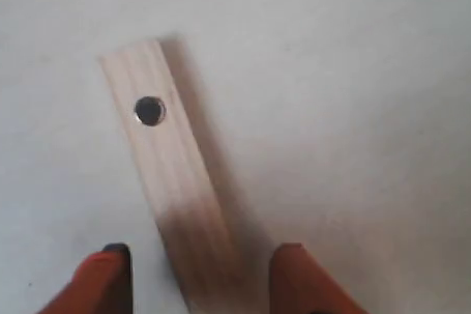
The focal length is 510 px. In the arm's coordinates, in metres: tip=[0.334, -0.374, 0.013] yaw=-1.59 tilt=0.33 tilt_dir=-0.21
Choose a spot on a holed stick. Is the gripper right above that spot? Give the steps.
Holed stick: pixel (181, 220)
Spot straight below the gripper: (203, 269)
Offset right in the picture ≈ -0.005 m
Offset up in the picture ≈ 0.012 m
Picture right, in the arm's axes = (cos(yaw), sin(yaw)) = (cos(-1.59), sin(-1.59)) = (-0.019, -1.000)
Picture up, in the arm's axes = (-sin(yaw), cos(yaw)) = (1.000, -0.019)
Move = offset right × picture right + offset up × picture up = -0.005 × (-0.019, -1.000) + 0.012 × (1.000, -0.019) = (0.012, 0.005) m
New position = tip + move = (0.334, -0.374) + (0.012, 0.005) = (0.346, -0.369) m
Distance to move = √(0.012² + 0.005²) = 0.013 m
Lined up (within 0.02 m)? 0.013 < 0.02, so yes
